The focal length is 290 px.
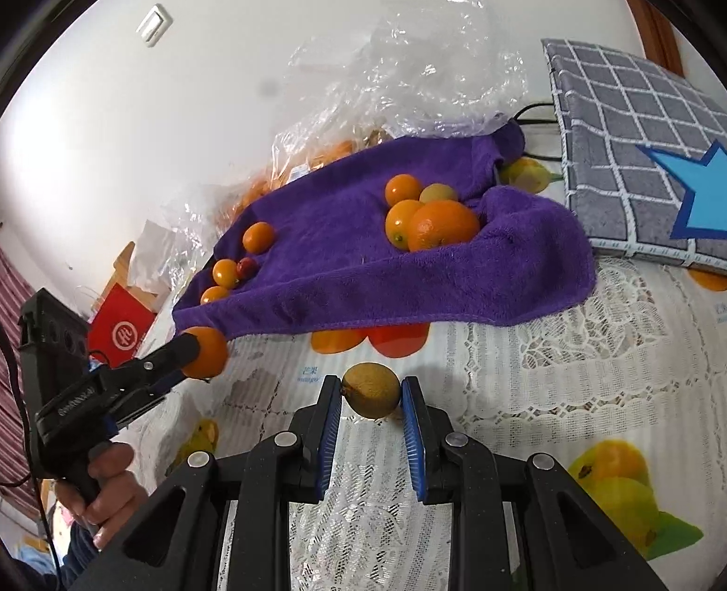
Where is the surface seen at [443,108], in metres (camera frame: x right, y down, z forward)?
(0.082, -0.198, 0.249)

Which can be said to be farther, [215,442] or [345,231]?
[345,231]

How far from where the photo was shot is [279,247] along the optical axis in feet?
1.01

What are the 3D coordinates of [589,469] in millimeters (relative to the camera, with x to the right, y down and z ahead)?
(85, 64, 68)

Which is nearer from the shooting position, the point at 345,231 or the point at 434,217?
the point at 434,217

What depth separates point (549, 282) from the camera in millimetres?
114

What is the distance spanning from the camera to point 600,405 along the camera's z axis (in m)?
0.08

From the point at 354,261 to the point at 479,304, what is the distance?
113 mm

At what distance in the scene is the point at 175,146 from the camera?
52.3cm

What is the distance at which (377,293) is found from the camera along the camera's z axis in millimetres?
154

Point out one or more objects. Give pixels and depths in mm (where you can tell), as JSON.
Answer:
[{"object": "lace tablecloth", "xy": [575, 347]}, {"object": "small yellow-brown fruit", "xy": [371, 391], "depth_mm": 114}]

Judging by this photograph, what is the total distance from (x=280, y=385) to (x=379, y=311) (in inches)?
3.25

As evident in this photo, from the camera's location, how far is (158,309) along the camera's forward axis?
746mm

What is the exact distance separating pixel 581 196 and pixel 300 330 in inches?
8.00

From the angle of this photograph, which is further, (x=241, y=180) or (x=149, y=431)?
(x=241, y=180)

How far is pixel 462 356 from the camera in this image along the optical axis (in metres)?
0.13

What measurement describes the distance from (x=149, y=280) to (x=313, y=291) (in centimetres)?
70.4

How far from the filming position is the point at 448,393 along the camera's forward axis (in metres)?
0.12
